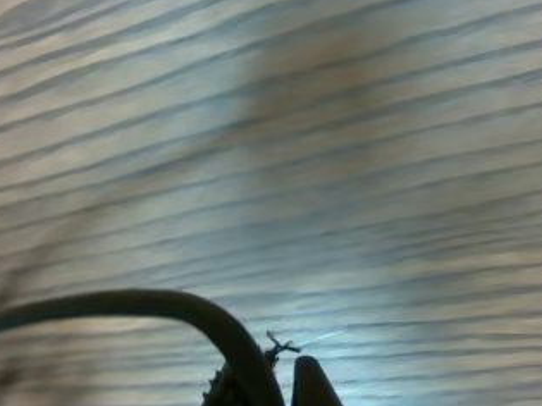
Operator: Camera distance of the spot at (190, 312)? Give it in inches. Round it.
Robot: The camera sees the spot at (190, 312) at a depth of 8 inches.
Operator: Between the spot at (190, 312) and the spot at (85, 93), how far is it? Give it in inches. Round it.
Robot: The spot at (85, 93) and the spot at (190, 312) sit about 3 inches from each other.
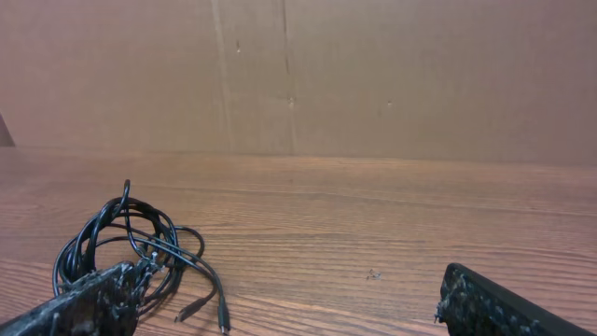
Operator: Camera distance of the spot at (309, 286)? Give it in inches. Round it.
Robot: The camera sees the spot at (309, 286) at a depth of 13 inches.
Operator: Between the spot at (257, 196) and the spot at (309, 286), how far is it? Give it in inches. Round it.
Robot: The spot at (309, 286) and the spot at (257, 196) sit about 8 inches from each other.
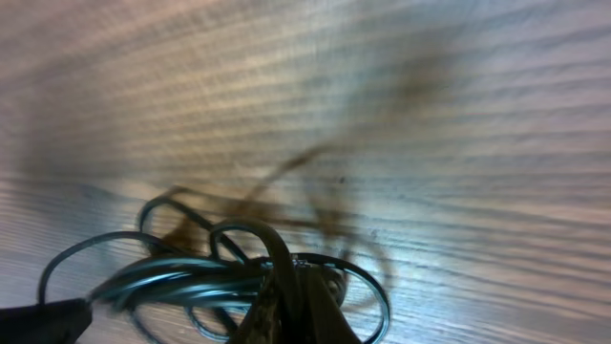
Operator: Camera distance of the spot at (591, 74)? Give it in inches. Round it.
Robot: The camera sees the spot at (591, 74) at a depth of 4 inches.
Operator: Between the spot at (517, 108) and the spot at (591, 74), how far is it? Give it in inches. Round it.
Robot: The spot at (591, 74) and the spot at (517, 108) sit about 1 inch from each other.
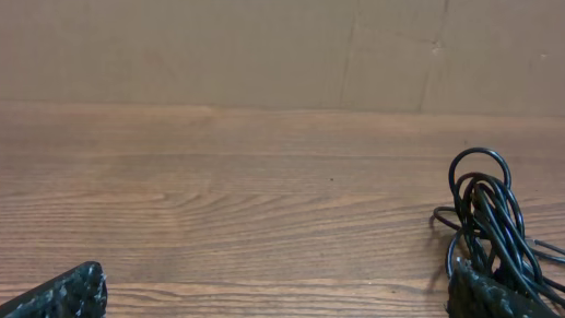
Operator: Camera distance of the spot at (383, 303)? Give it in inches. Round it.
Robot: The camera sees the spot at (383, 303) at a depth of 11 inches.
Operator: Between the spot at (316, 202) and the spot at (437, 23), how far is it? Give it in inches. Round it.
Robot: The spot at (437, 23) and the spot at (316, 202) sit about 15 inches from each other.
